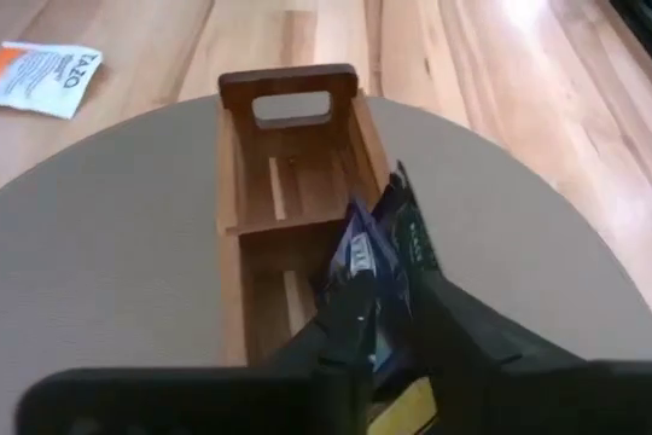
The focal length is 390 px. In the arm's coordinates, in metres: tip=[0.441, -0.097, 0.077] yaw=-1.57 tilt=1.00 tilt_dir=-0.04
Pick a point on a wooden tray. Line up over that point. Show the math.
Wooden tray: pixel (297, 162)
Where the gripper would land: (397, 296)
Gap right in the picture ≈ -0.046 m
Gap up in the picture ≈ 0.116 m
Picture right, in the arm's axes = (cos(yaw), sin(yaw)) = (cos(-1.57), sin(-1.57)) = (0.001, -1.000)
Picture up, in the arm's axes = (-sin(yaw), cos(yaw)) = (1.000, 0.001)
Move = gap right × picture right + gap up × picture up = -0.046 × (0.001, -1.000) + 0.116 × (1.000, 0.001) = (0.116, 0.046) m
Target = tip + move = (0.441, -0.097) + (0.116, 0.046) = (0.557, -0.051) m
Distance to move = √(0.116² + 0.046²) = 0.125 m
Already lined up (within 0.02 m)? 0.125 ≥ 0.02, so no
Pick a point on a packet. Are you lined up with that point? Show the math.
Packet: pixel (34, 76)
Where the gripper would land: (397, 296)
Gap right in the picture ≈ -0.235 m
Gap up in the picture ≈ 0.189 m
Picture right, in the arm's axes = (cos(yaw), sin(yaw)) = (cos(-1.57), sin(-1.57)) = (0.001, -1.000)
Picture up, in the arm's axes = (-sin(yaw), cos(yaw)) = (1.000, 0.001)
Move = gap right × picture right + gap up × picture up = -0.235 × (0.001, -1.000) + 0.189 × (1.000, 0.001) = (0.189, 0.235) m
Target = tip + move = (0.441, -0.097) + (0.189, 0.235) = (0.630, 0.138) m
Distance to move = √(0.189² + 0.235²) = 0.302 m
Lined up (within 0.02 m)? 0.302 ≥ 0.02, so no
